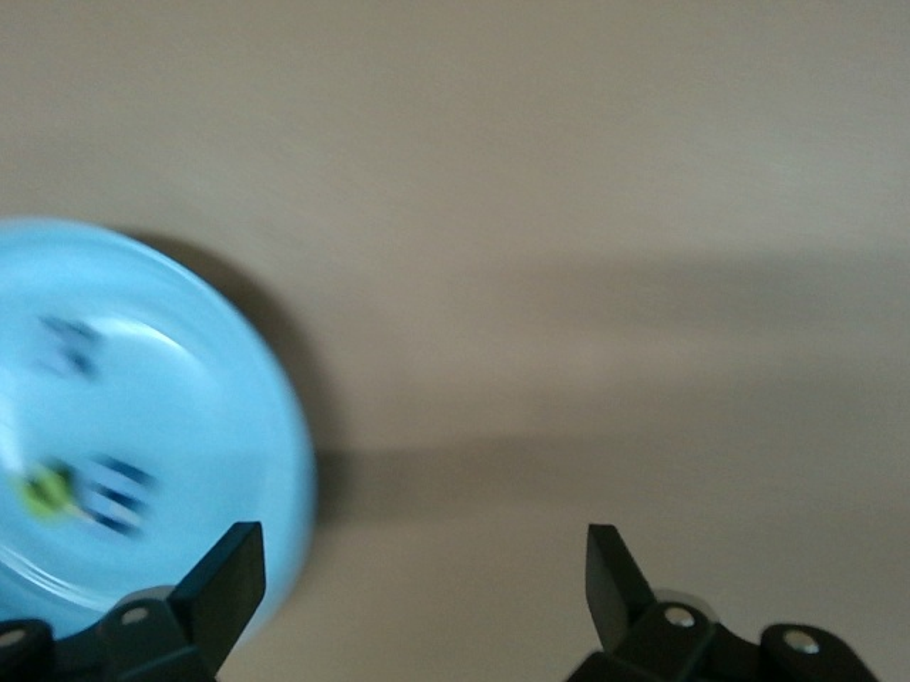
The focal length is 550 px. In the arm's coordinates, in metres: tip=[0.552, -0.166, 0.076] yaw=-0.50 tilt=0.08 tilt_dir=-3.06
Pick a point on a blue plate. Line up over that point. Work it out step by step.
Blue plate: pixel (152, 426)
Going straight down, the gripper lands at: (448, 462)
Gap right in the image ~ -0.134 m
Gap up in the image ~ 0.018 m
Image right, in the arm's axes = (cos(yaw), sin(yaw)) = (cos(-0.50), sin(-0.50)) = (0.878, -0.479)
Image up, in the arm's axes = (-sin(yaw), cos(yaw)) = (0.479, 0.878)
Move = gap right * image right + gap up * image up = -0.134 * (0.878, -0.479) + 0.018 * (0.479, 0.878) = (-0.109, 0.080) m
Goal = tip + move = (0.552, -0.166) + (-0.109, 0.080) = (0.443, -0.086) m
Length of the move = sqrt((-0.109)**2 + 0.080**2) = 0.135 m
Already lined up (within 0.02 m)? 0.135 >= 0.02, so no
